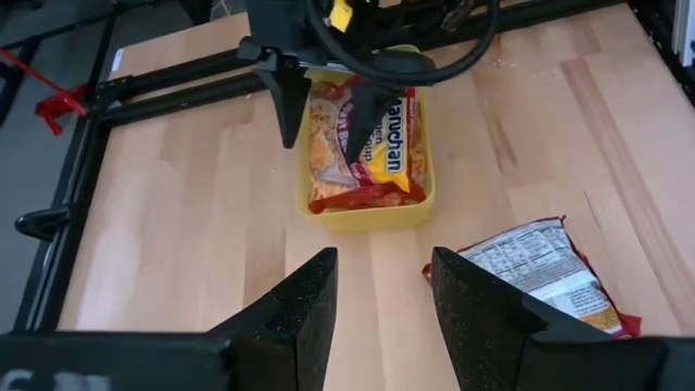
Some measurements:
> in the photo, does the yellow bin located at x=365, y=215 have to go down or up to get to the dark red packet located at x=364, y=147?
up
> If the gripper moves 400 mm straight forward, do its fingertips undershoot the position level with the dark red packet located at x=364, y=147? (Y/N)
N
